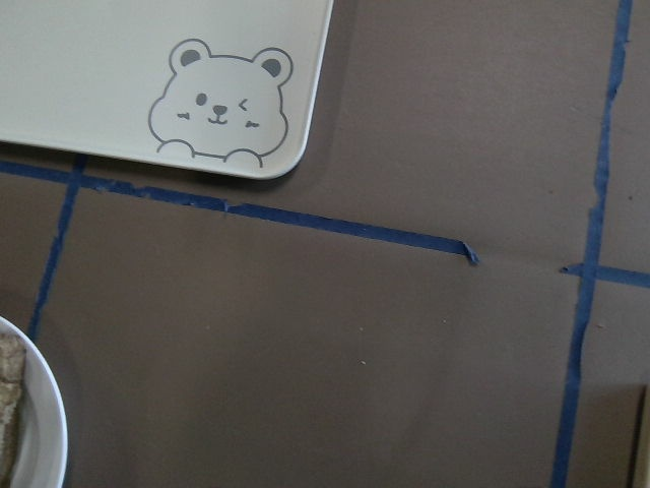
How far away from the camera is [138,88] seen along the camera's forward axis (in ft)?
1.261

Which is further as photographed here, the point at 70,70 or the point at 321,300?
the point at 70,70

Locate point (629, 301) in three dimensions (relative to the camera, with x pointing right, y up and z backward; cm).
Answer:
(21.3, -4.2, -33.0)

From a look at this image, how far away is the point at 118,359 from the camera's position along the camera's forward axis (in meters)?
0.354

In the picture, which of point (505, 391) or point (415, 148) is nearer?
point (505, 391)

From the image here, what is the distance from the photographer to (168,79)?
15.09 inches

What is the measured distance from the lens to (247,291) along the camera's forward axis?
1.161ft

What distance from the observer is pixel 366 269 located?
0.349m

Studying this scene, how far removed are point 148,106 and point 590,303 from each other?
0.368m

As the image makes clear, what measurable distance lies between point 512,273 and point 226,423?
0.233 metres

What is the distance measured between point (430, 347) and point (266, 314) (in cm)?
12.2

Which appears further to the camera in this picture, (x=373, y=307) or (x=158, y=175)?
(x=158, y=175)

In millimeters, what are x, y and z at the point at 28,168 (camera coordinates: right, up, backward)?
(-243, 61, -384)

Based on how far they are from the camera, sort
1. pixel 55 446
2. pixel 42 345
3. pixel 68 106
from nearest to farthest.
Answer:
1. pixel 55 446
2. pixel 42 345
3. pixel 68 106

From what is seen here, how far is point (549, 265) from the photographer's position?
338mm

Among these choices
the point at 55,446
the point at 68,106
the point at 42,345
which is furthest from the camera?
the point at 68,106

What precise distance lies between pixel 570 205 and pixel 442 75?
13.8 cm

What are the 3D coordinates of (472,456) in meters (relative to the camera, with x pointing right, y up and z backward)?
(0.101, -0.148, -0.324)

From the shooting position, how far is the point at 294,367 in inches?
13.49

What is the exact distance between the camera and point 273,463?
1.095 ft

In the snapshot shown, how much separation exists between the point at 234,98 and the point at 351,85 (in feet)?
0.310

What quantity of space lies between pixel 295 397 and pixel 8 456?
20.4 centimetres

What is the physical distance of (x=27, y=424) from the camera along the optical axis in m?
0.334
